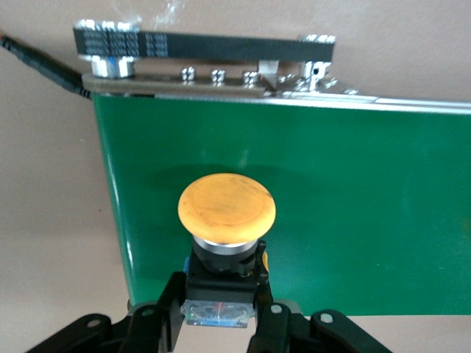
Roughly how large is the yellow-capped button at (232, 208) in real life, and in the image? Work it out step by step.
Actual size ≈ 3.8 cm
Edge pixels: (178, 208), (274, 208)
Size in pixels = 274 - 178 = 96 px
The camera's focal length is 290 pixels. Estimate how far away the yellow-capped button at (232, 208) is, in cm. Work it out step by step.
Depth = focal length · actual size / size in pixels = 290 · 3.8 / 96 = 11.5 cm
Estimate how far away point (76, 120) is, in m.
0.197
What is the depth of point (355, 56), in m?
0.186
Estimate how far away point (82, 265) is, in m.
0.262
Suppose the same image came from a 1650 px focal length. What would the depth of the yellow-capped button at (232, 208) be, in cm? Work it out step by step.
Depth = focal length · actual size / size in pixels = 1650 · 3.8 / 96 = 65.3 cm
